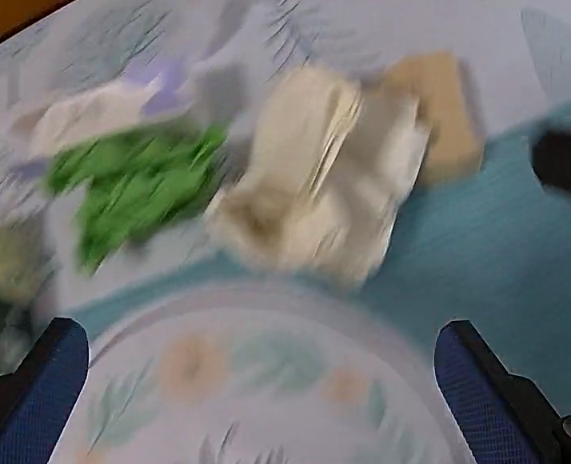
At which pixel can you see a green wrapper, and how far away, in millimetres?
<136, 186>, 223 millimetres
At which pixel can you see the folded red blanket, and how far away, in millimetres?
folded red blanket not visible
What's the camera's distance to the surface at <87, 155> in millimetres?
roughly 223 millimetres
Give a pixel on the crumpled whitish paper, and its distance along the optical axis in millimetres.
<320, 170>, 177 millimetres
